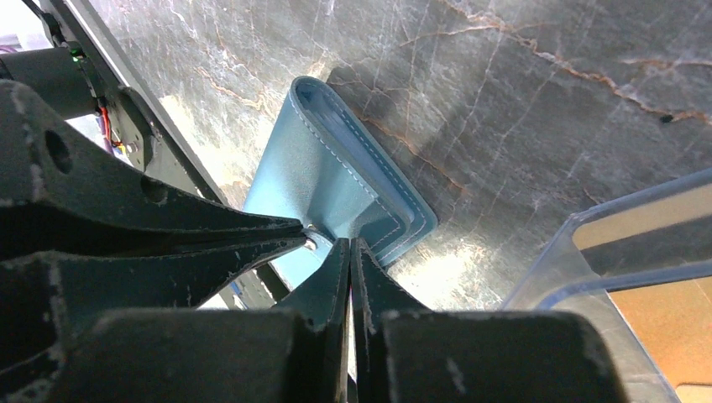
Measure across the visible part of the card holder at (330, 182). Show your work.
Physical span ≈ 7.0 cm
Opposite edges: (269, 140), (423, 201)
Span in the image = √((423 − 269)² + (201 − 140)²) = 166 px
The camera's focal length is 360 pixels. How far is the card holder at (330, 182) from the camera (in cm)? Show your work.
Depth = focal length × physical span ÷ span in the image = 360 × 7.0 ÷ 166 = 15.2 cm
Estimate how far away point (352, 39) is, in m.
0.129
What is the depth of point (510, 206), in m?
0.114
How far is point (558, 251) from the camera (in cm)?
10.9
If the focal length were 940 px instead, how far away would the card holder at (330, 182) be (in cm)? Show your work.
Depth = focal length × physical span ÷ span in the image = 940 × 7.0 ÷ 166 = 39.6 cm
